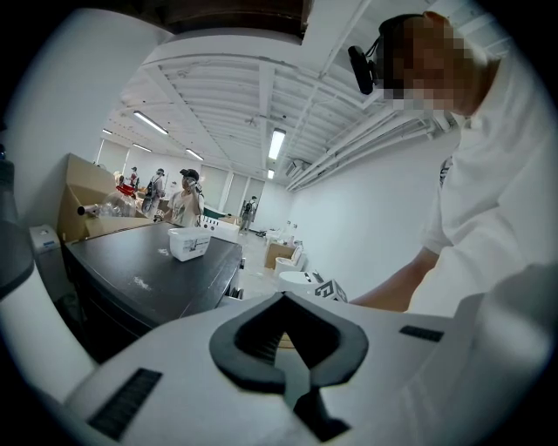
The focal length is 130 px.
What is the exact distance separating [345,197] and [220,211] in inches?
164.93

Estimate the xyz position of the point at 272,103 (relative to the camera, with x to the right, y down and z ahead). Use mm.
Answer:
(-117, -1794, 1529)

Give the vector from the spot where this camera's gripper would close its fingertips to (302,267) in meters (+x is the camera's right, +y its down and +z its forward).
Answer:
(0.494, 0.916, 2.703)

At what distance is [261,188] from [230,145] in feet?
5.74

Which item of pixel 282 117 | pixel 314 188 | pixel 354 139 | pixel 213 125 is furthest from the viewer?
pixel 314 188

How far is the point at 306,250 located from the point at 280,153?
2483 mm

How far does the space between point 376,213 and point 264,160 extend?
3.12m

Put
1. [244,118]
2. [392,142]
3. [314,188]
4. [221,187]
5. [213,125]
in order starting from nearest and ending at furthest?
[392,142], [244,118], [213,125], [314,188], [221,187]

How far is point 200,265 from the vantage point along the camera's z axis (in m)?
0.40

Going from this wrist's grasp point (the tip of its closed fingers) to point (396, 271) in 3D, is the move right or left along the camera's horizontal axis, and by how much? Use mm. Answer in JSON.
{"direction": "right", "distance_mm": 1002}

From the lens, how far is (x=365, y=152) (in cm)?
145.1

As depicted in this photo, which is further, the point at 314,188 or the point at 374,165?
the point at 314,188

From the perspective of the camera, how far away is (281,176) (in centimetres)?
429.0

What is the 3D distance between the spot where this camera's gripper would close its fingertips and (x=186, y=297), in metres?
0.29

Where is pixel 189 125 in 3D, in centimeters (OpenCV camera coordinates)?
(-228.9, -251.7, 244.7)

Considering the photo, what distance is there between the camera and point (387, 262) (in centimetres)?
100.7

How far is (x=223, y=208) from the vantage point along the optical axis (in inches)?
179.99

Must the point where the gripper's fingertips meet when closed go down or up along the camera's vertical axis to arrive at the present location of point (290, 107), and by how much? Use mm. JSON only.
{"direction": "up", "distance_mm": 1764}

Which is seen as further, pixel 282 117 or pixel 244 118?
pixel 244 118

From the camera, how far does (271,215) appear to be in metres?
4.59

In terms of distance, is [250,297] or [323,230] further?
[323,230]

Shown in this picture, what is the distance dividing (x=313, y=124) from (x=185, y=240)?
230.6 cm

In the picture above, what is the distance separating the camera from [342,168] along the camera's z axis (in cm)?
231.6

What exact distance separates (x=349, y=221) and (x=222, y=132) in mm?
3521

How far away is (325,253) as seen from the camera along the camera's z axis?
2158 millimetres

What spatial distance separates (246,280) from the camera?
89.19 inches

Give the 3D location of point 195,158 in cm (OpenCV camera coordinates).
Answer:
(-312.1, -242.1, 406.5)
